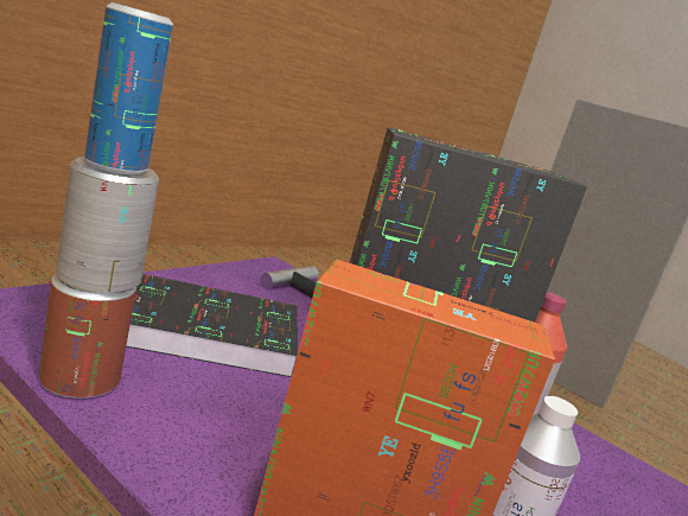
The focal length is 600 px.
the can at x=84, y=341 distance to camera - 55 cm
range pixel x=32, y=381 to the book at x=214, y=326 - 20 cm
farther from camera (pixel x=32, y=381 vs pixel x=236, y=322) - pixel x=236, y=322
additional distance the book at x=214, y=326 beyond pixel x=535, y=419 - 18 cm
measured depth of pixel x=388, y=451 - 41 cm
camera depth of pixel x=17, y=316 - 69 cm
